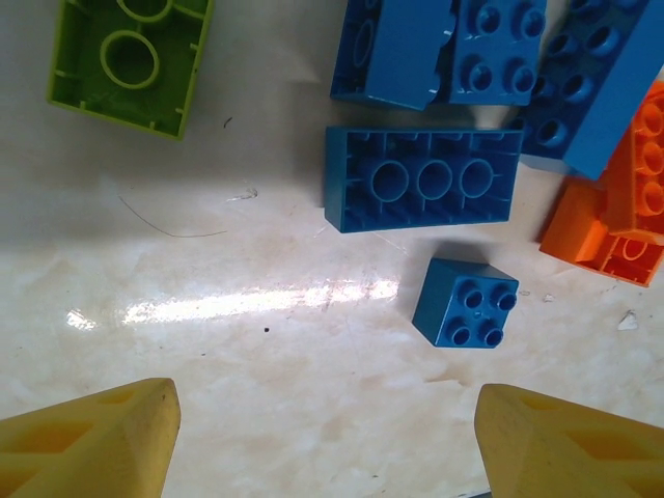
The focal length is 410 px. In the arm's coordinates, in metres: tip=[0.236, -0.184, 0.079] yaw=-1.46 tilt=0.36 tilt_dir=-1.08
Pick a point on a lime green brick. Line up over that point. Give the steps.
Lime green brick: at (128, 56)
Where the gripper would land: (270, 289)
Error right in the picture ≈ -0.038 m
Error up in the picture ≈ 0.078 m
Picture right, in the arm's axes = (cos(yaw), sin(yaw)) = (cos(-1.46), sin(-1.46)) = (0.111, -0.994)
Picture up, in the arm's axes = (-sin(yaw), cos(yaw)) = (0.994, 0.111)
Move = error right · picture right + error up · picture up = -0.038 · (0.111, -0.994) + 0.078 · (0.994, 0.111) = (0.073, 0.046) m
Target = tip + move = (0.236, -0.184) + (0.073, 0.046) = (0.309, -0.138) m
Distance to move = √(0.073² + 0.046²) = 0.086 m
Lined up before the move (within 0.02 m)? 0.086 ≥ 0.02, so no
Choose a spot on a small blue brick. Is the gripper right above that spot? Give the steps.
Small blue brick: at (605, 57)
Where the gripper would land: (270, 289)
Error right in the picture ≈ 0.107 m
Error up in the picture ≈ 0.082 m
Picture right, in the arm's axes = (cos(yaw), sin(yaw)) = (cos(-1.46), sin(-1.46)) = (0.111, -0.994)
Picture up, in the arm's axes = (-sin(yaw), cos(yaw)) = (0.994, 0.111)
Move = error right · picture right + error up · picture up = 0.107 · (0.111, -0.994) + 0.082 · (0.994, 0.111) = (0.093, -0.097) m
Target = tip + move = (0.236, -0.184) + (0.093, -0.097) = (0.329, -0.281) m
Distance to move = √(0.093² + (-0.097)²) = 0.134 m
Lined up (within 0.02 m)? 0.134 ≥ 0.02, so no
